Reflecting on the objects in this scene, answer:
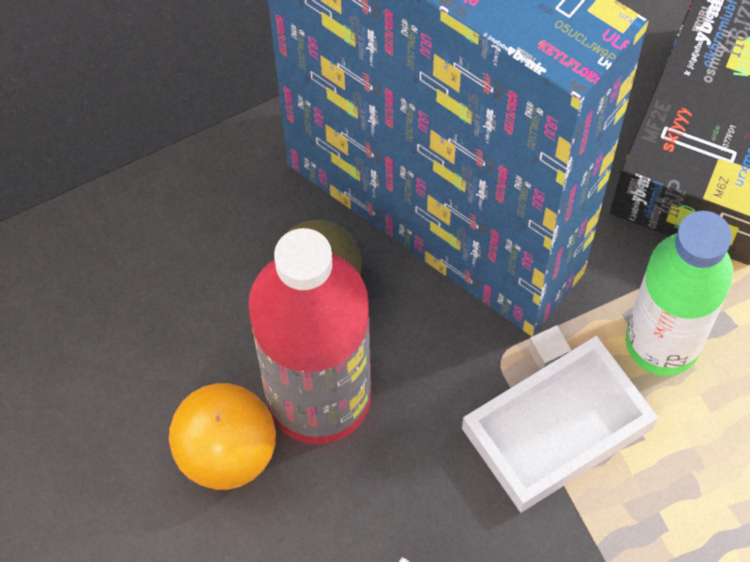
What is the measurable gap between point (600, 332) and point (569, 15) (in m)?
0.311

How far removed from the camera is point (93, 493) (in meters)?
1.055

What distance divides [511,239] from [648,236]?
0.533 ft

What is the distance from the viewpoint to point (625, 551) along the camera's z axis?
3.400ft

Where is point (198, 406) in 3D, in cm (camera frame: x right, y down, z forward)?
(-10.7, 7.6, 101.7)

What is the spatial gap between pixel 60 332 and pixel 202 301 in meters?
0.095

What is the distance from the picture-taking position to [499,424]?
3.503ft

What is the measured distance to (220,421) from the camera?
3.315 feet

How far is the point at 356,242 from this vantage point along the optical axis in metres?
1.126

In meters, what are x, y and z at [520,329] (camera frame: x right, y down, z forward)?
(0.095, 0.032, 1.099)

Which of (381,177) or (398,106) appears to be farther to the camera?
(381,177)

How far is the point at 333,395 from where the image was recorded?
3.258 ft

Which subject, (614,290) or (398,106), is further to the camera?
(614,290)

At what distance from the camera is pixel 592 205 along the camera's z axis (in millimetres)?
1000

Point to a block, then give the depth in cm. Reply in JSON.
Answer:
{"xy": [547, 347], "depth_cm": 107.2}

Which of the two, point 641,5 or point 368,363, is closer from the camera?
point 368,363

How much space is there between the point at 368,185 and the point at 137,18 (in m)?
0.306

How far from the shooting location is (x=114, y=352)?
1.094 m
